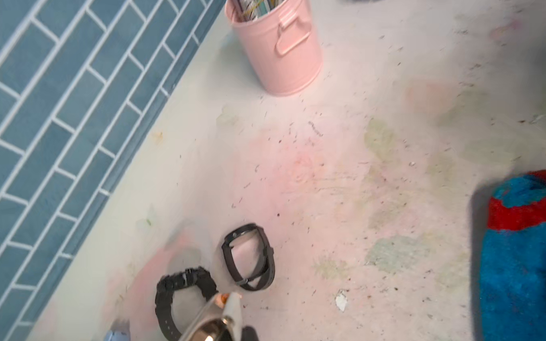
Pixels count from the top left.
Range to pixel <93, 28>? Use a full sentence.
In camera coordinates, pixel <93, 28> has a depth of 38.3cm.
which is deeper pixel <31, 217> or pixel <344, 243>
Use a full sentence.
Between pixel <31, 217> and pixel <344, 243>, the one lying at greater depth is pixel <31, 217>.
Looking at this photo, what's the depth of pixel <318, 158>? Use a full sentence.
From the look of it, pixel <318, 158> is 32.6cm from the camera.
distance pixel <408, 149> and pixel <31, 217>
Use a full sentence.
The actual distance between pixel <408, 149> and pixel <31, 217> is close to 50.6cm.
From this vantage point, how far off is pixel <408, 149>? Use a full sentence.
Seen from the camera, pixel <408, 149> lies at a depth of 29.6cm.
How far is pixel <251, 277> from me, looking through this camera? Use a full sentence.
The camera depth at pixel <251, 277> is 27.8cm.
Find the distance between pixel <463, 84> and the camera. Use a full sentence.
From the look of it, pixel <463, 84> is 30.5cm from the camera.
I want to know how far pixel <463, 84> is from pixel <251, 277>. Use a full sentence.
Measured point to point, pixel <463, 84> and pixel <251, 277> are 28.5cm apart.
